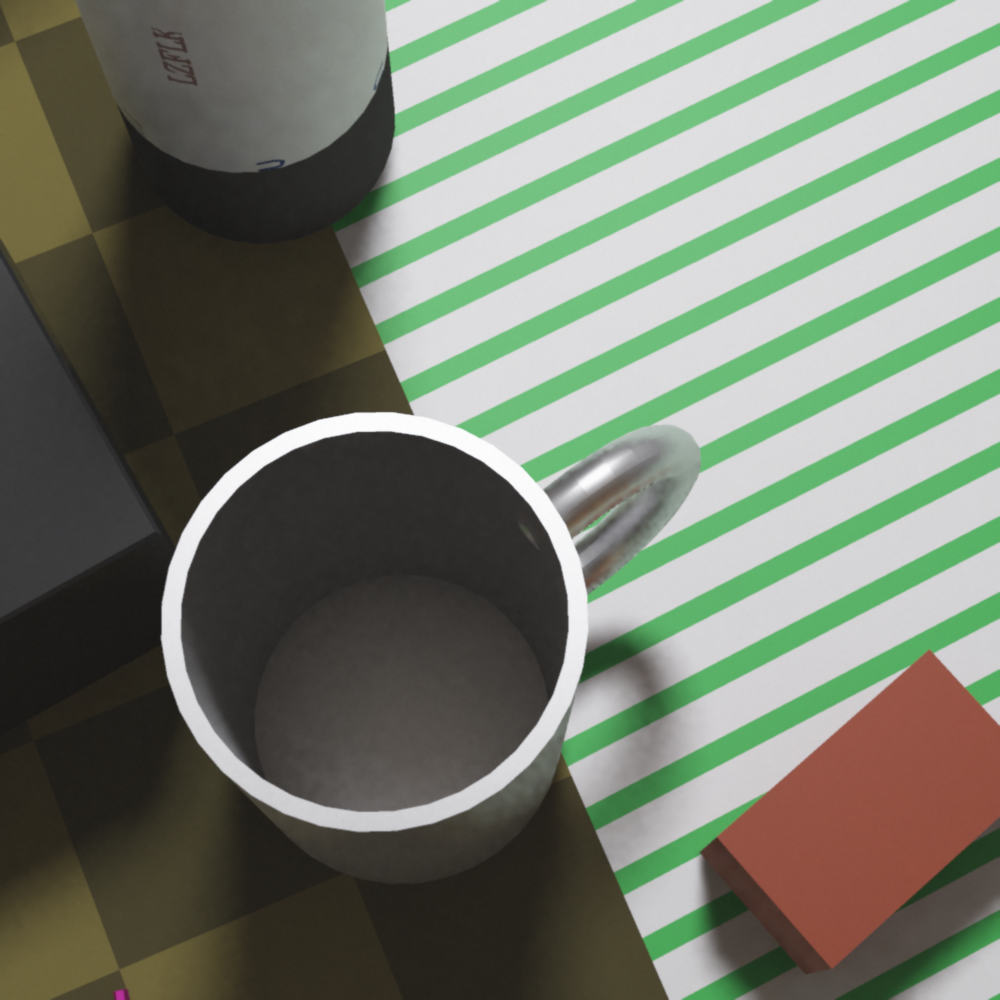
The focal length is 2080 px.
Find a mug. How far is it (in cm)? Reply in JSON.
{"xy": [401, 629], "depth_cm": 44.4}
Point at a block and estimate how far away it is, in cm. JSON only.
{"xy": [866, 817], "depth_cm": 40.5}
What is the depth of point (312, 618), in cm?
44.4
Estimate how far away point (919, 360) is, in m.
0.464
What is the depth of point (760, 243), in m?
0.471
